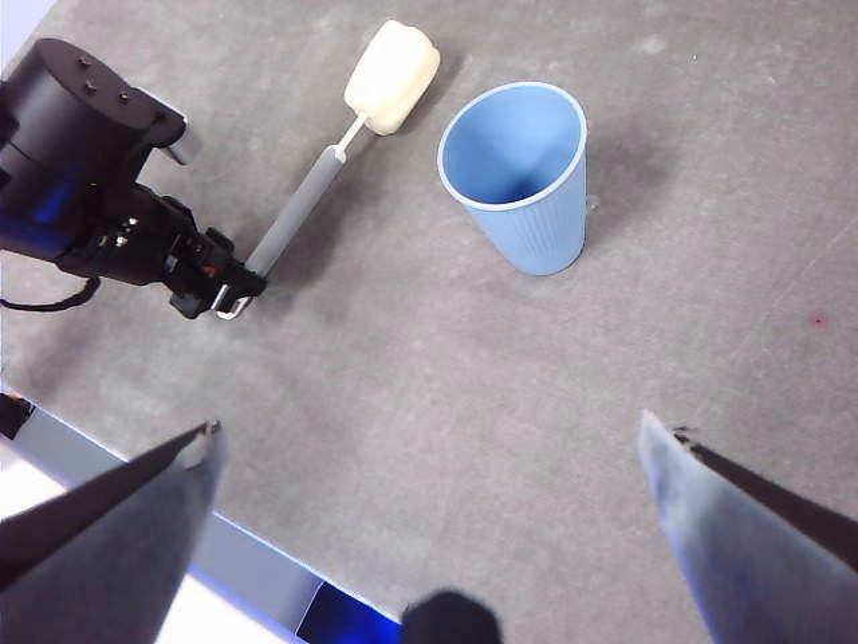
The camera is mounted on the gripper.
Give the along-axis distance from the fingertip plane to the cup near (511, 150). About 11.0 in, forward only.
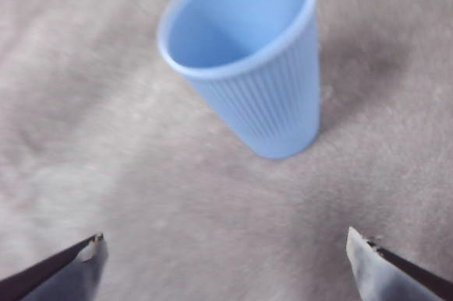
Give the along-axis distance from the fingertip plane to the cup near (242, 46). About 5.2 in, forward only.
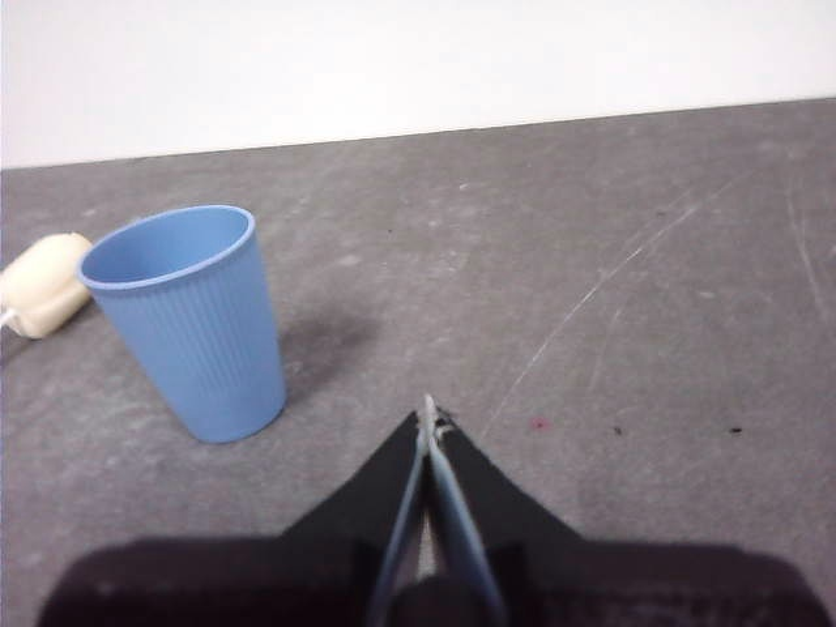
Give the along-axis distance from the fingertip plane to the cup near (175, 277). About 4.9 in, forward only.
